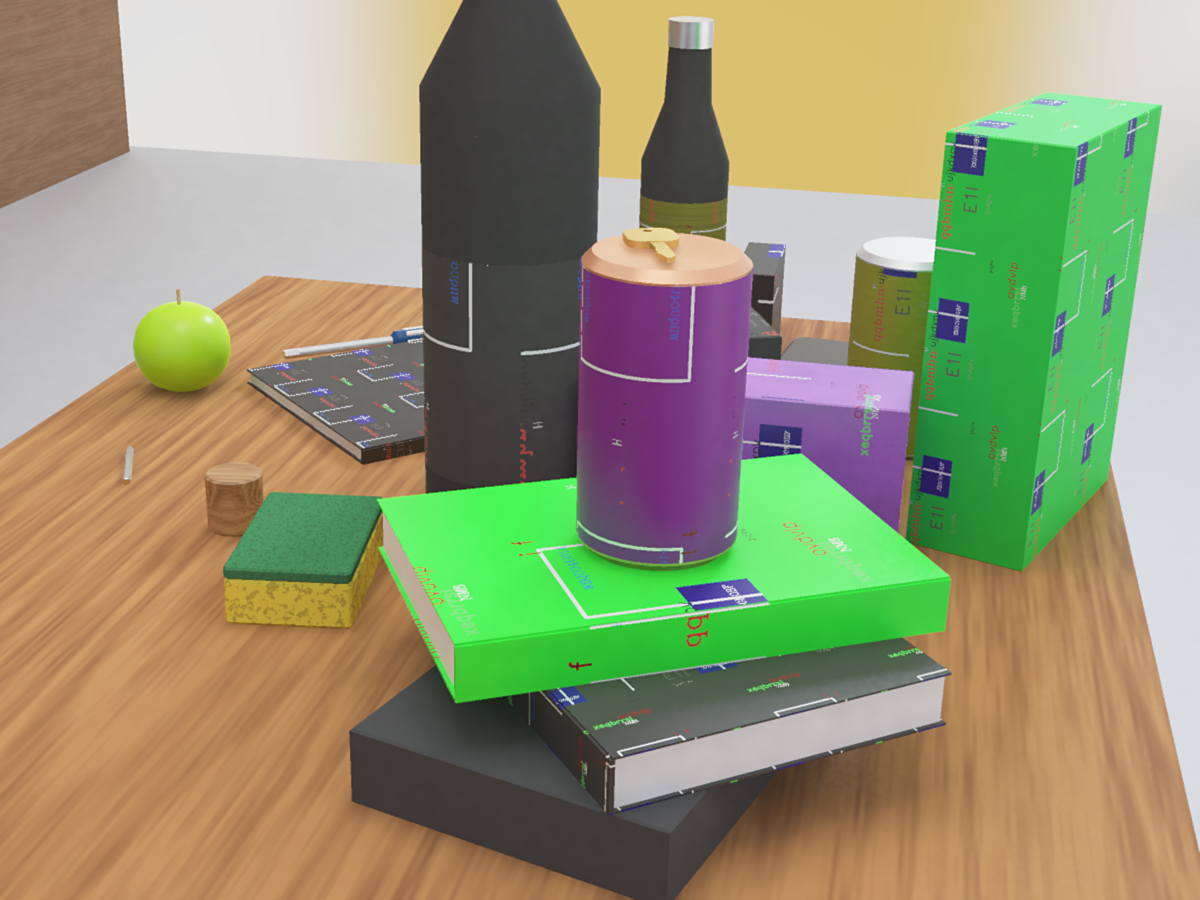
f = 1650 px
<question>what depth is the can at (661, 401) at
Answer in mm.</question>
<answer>619 mm</answer>
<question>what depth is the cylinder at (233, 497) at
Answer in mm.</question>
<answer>851 mm</answer>
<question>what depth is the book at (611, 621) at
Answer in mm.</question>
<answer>608 mm</answer>
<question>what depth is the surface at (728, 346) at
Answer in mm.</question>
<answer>621 mm</answer>
